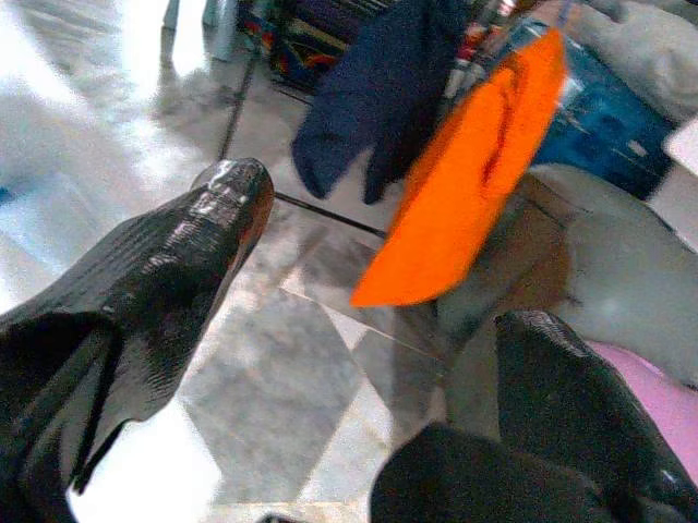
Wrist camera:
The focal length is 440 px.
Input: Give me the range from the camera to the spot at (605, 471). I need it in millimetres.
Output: ~63 mm.
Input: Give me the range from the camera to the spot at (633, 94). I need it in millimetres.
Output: ~919 mm.
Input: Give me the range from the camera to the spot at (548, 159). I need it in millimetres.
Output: ~931 mm.
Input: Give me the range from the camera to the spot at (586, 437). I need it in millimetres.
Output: ~68 mm.
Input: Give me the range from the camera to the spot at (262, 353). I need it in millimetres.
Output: ~912 mm.
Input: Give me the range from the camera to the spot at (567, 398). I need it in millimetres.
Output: ~75 mm.
